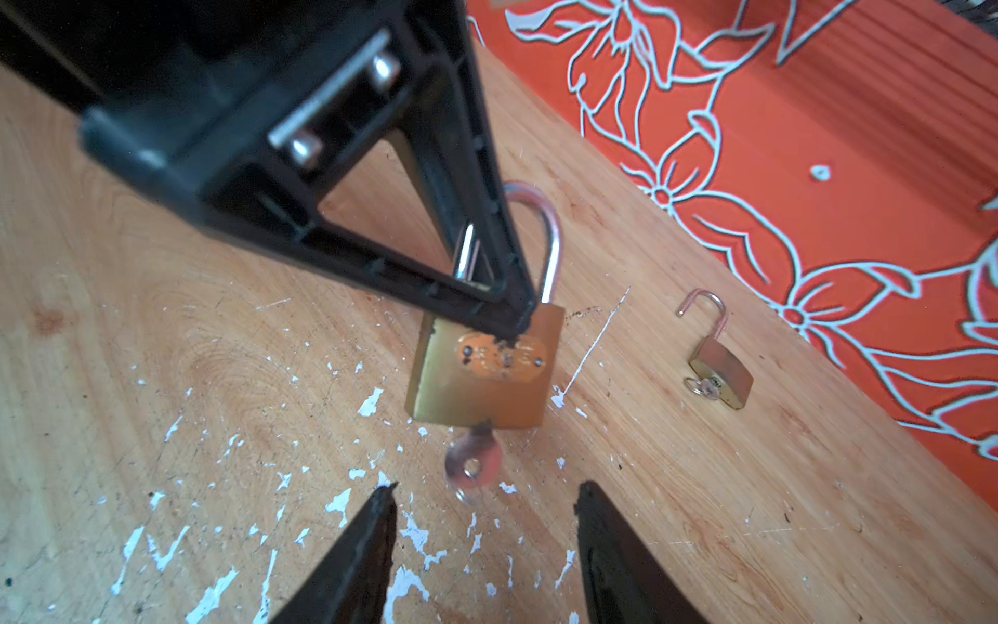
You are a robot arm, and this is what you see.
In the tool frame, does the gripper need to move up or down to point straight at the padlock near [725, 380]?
Shift down.
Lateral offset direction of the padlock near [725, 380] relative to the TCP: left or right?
Going by the photo, right.
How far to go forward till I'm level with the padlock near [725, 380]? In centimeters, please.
20.1 centimeters along the approach axis.
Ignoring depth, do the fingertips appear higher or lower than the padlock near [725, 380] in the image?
In the image, the fingertips appear lower than the padlock near [725, 380].
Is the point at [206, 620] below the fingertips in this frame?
Yes.
